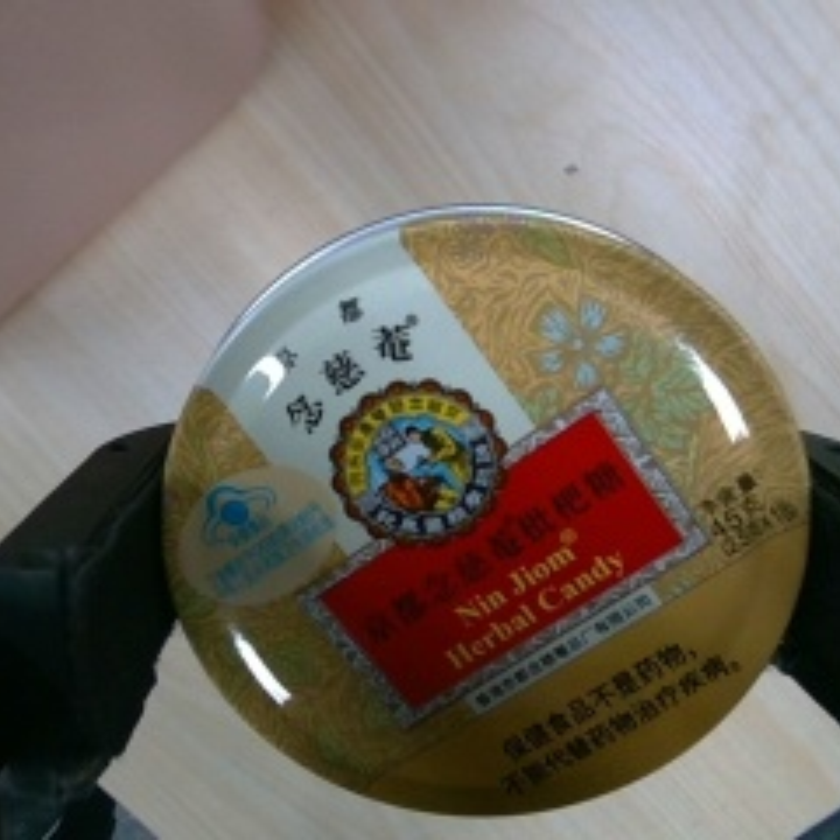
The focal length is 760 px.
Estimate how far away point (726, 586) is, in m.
0.072
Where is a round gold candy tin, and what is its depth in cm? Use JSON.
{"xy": [488, 484], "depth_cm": 7.0}
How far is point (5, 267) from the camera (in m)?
0.183
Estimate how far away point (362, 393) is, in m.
0.069
